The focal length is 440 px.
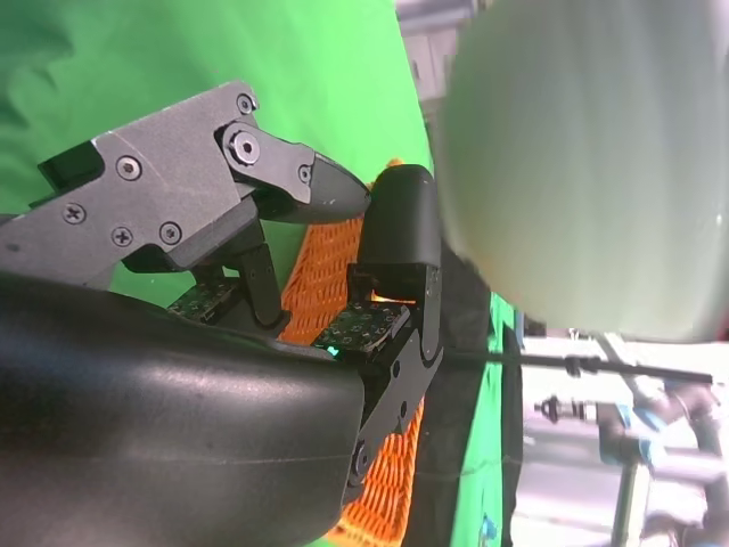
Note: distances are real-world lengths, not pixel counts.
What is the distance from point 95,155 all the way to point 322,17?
409 mm

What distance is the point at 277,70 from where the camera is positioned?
1.141ft

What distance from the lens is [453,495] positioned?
788mm

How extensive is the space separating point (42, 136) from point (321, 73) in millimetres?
296

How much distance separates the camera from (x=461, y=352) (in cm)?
91.4

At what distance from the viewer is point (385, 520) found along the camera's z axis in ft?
1.169

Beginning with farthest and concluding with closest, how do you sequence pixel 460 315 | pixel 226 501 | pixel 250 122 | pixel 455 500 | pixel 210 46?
pixel 460 315, pixel 455 500, pixel 210 46, pixel 250 122, pixel 226 501

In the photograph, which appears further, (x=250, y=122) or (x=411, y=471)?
(x=411, y=471)

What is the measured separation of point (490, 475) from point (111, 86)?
0.959m

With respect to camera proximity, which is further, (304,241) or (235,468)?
(304,241)

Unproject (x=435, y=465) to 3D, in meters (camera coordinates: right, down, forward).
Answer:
(0.123, 0.363, 0.828)

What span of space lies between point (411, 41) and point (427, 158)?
1.526 m

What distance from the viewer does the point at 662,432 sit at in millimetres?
1465

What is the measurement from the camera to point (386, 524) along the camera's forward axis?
1.162ft

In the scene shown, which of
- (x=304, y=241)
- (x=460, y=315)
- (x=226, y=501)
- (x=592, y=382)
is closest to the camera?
(x=226, y=501)

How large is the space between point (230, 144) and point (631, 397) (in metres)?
1.773

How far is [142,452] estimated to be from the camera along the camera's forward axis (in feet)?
0.217

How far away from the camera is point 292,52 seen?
370 mm

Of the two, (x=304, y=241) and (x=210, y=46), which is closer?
(x=210, y=46)

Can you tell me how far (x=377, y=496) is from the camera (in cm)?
37.1

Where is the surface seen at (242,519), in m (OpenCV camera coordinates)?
(-0.024, 0.045, 0.081)

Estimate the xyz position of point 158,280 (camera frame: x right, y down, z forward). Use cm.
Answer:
(-11.1, 0.5, 23.2)

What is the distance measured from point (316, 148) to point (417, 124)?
1.315 feet
